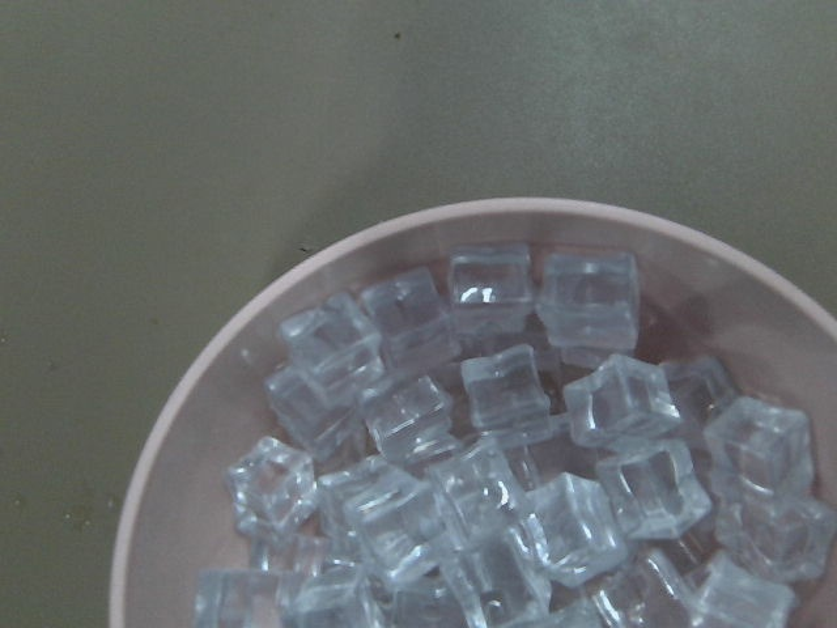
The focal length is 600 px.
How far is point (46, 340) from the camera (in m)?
0.26
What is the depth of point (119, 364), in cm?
25.4
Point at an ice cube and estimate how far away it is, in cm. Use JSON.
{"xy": [760, 441], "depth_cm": 16.6}
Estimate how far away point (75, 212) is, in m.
0.26
